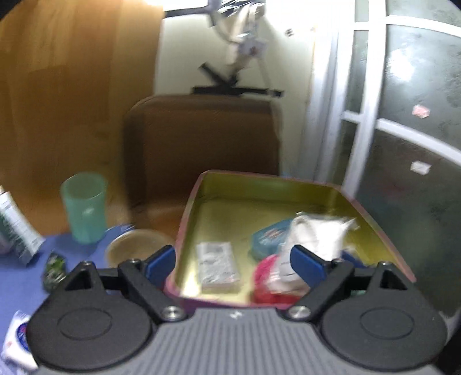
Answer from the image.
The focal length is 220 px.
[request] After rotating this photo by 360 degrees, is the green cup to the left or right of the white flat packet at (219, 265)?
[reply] left
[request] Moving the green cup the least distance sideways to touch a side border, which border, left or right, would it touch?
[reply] left
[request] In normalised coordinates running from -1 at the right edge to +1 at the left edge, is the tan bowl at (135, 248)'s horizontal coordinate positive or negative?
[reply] positive
